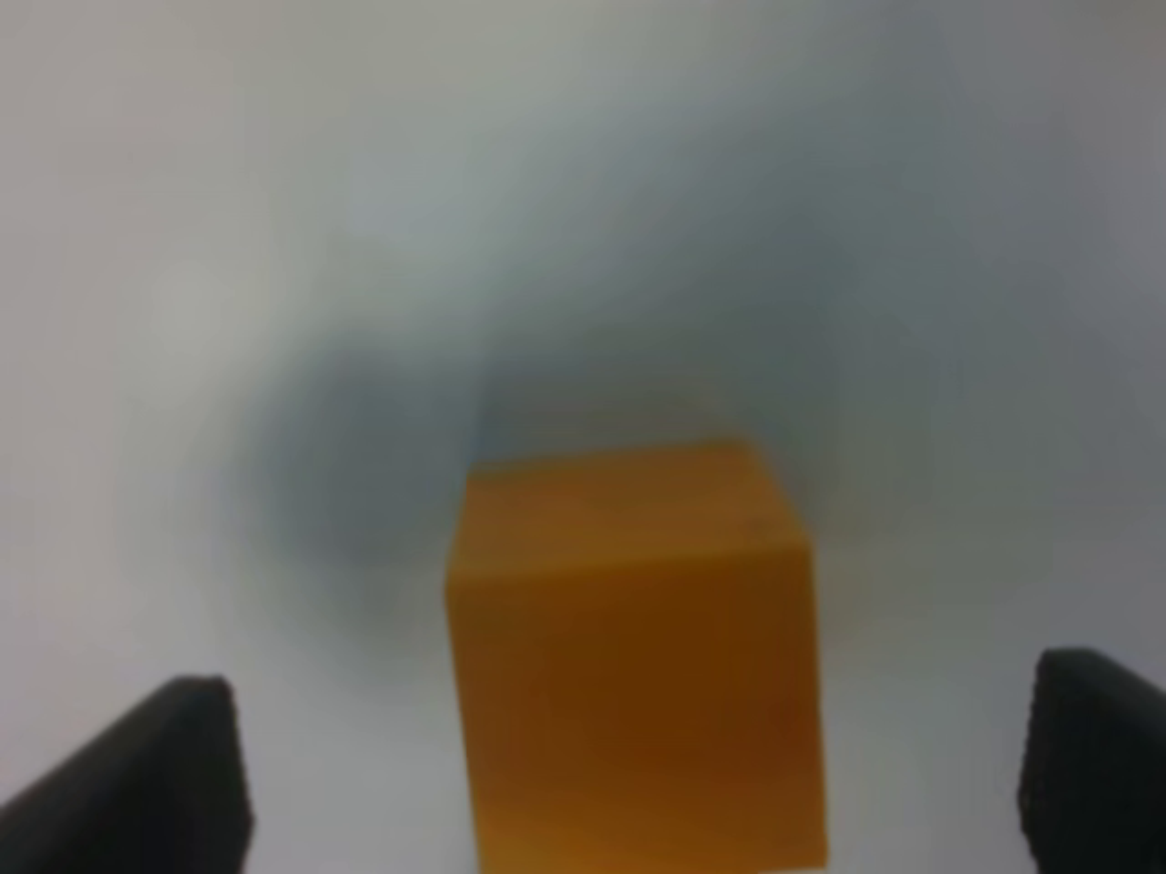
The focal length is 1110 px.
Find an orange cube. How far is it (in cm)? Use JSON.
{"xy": [633, 656], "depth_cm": 12.1}
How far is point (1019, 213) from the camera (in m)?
0.152
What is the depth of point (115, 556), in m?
0.158
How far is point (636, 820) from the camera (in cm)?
12.4
